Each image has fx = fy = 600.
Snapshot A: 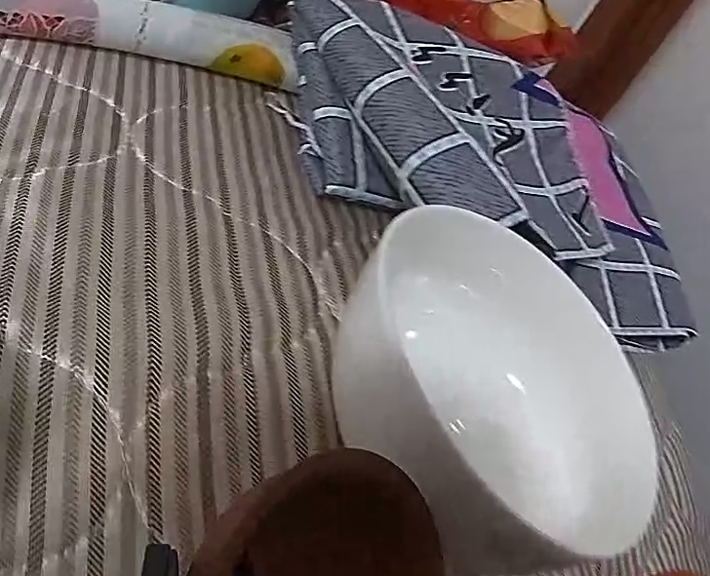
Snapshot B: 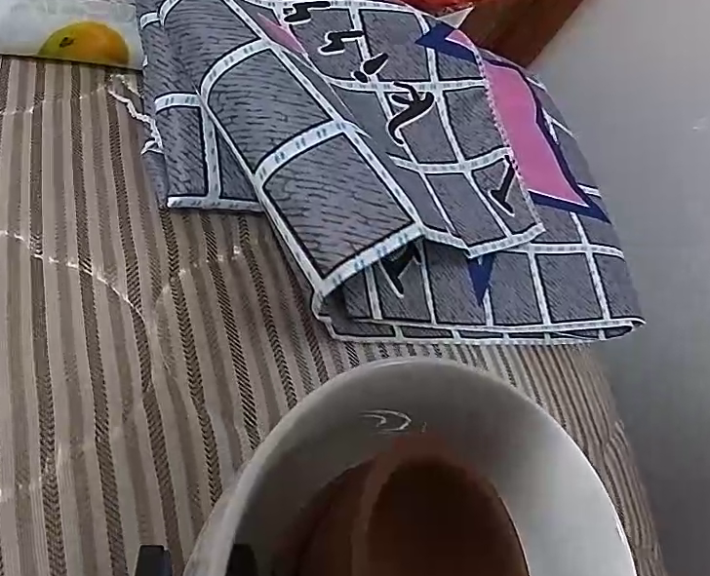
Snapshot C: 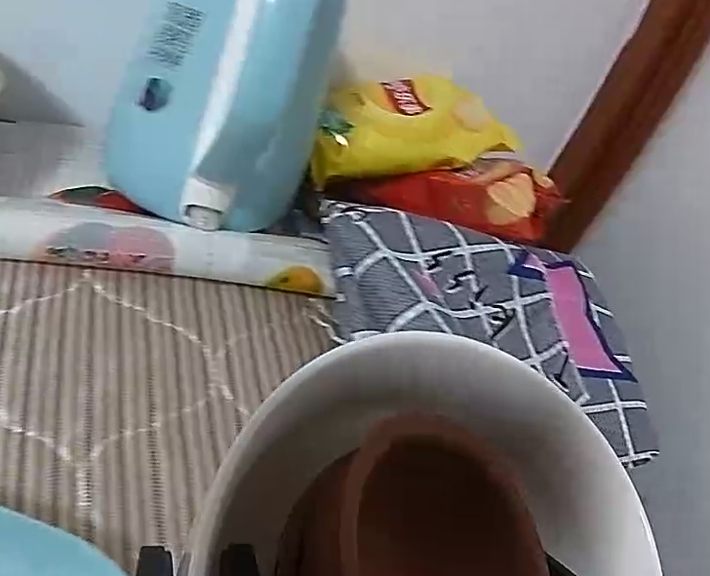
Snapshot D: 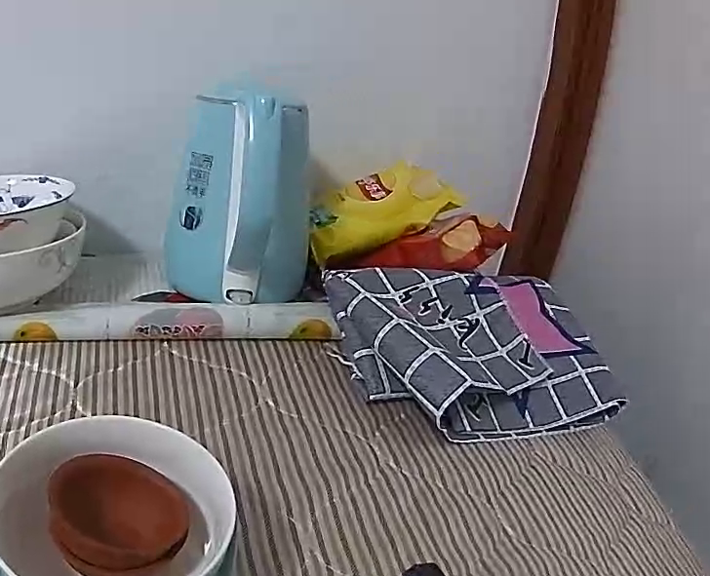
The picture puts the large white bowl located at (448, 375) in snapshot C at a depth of 13.9 cm.
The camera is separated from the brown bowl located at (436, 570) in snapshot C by 12.5 cm.
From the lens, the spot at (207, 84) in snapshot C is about 33.5 cm away.
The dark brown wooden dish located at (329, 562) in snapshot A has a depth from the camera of 12.6 cm.
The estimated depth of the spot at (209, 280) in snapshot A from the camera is 20.7 cm.
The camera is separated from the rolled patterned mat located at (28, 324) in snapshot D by 44.8 cm.
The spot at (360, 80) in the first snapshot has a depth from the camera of 26.4 cm.
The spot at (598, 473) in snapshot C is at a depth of 14.5 cm.
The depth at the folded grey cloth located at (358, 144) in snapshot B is 18.8 cm.
